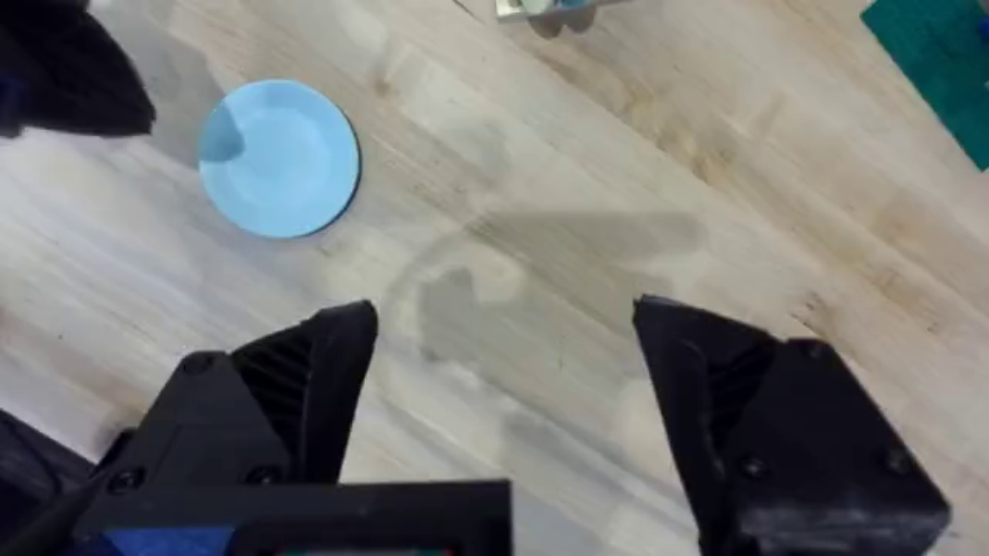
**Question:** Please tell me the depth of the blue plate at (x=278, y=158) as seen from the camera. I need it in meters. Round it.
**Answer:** 0.42 meters

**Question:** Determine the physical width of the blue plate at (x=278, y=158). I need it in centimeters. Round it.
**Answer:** 12 centimeters

